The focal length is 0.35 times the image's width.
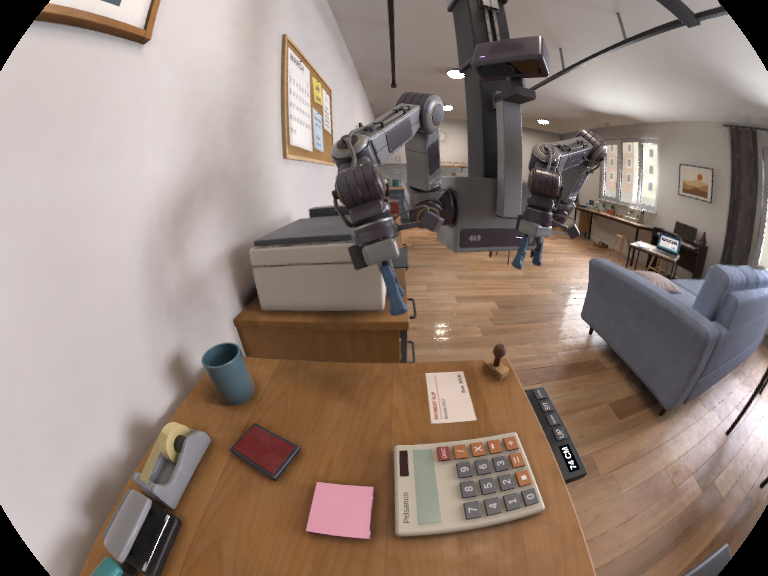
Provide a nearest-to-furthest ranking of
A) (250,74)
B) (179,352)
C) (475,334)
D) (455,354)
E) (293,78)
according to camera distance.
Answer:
(179,352) < (250,74) < (293,78) < (455,354) < (475,334)

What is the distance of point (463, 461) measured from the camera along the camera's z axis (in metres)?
0.299

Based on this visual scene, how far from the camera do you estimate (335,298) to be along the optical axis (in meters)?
0.688

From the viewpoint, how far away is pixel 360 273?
2.155 feet

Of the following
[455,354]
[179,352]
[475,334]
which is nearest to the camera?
[179,352]

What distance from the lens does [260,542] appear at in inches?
7.56

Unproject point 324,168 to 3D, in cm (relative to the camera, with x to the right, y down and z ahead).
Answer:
(-40.4, -81.1, 164.8)

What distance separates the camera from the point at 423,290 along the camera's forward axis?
2.677m

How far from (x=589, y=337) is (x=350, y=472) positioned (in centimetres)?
220.2

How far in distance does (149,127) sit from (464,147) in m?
7.007

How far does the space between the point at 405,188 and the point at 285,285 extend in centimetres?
40.5

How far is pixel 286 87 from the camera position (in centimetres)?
89.3

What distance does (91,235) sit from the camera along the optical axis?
232 millimetres

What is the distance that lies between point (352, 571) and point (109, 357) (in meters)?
0.482

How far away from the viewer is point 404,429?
0.379 m

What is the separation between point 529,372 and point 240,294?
1.619 meters

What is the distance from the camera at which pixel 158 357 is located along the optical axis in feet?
1.277

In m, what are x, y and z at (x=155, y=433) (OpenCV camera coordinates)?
(-0.458, 0.292, 0.334)

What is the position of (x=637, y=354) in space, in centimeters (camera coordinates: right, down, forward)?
(155.8, 40.9, 106.5)

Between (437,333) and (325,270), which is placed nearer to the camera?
(325,270)

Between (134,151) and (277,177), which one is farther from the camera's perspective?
(277,177)

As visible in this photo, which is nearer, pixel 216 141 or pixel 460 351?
pixel 216 141

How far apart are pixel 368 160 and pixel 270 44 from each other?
0.965 meters
